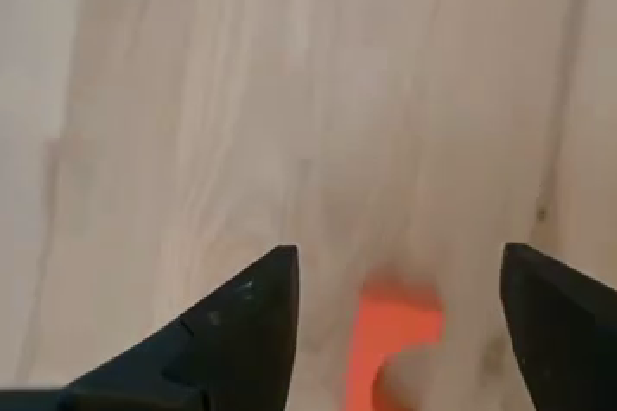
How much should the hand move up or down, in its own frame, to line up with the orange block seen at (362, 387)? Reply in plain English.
Nudge it 8.1 centimetres down.

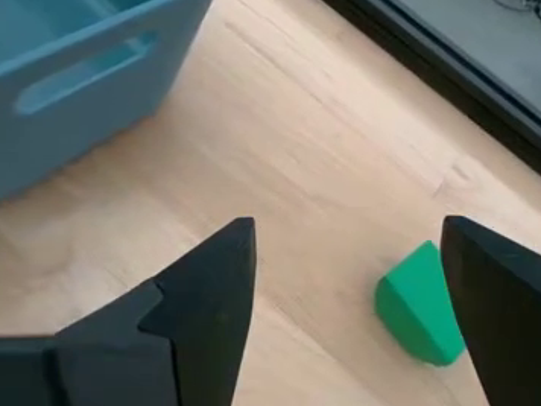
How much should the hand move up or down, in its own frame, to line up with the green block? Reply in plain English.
Nudge it 6.0 centimetres down.

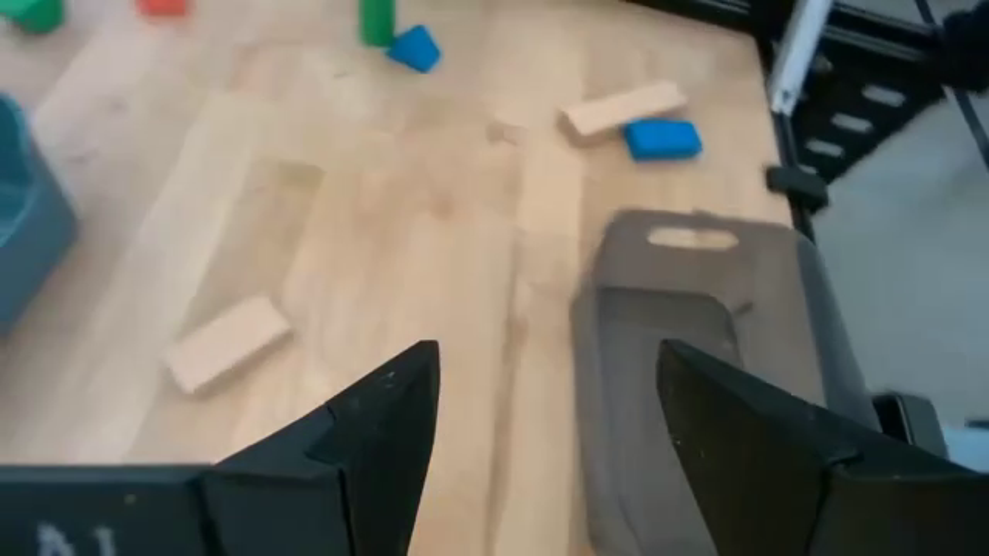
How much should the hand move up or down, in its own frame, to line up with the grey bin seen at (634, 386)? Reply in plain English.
Nudge it 11.7 centimetres down.

